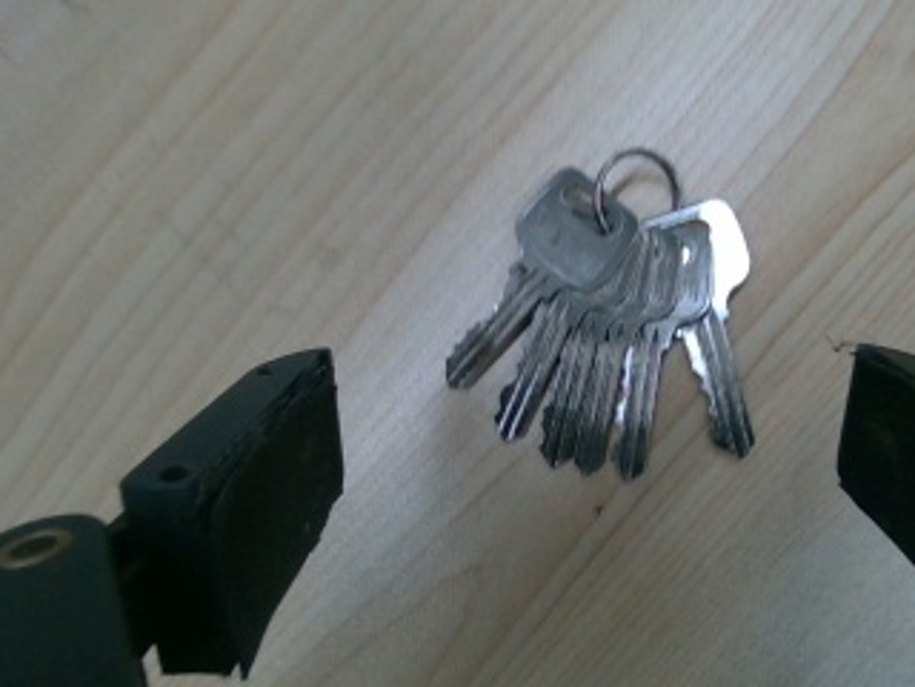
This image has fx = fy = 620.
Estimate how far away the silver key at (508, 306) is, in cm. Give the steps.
Physical size ≈ 4.7 cm
Opposite edges: (447, 378), (590, 214)
Apparent size = √((590 - 447)² + (378 - 214)²) = 218 px
Depth = focal length × physical size / apparent size = 620 × 4.7 / 218 = 13.4 cm
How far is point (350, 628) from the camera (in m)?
0.133
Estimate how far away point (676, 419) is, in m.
0.128
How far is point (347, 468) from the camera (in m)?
0.136
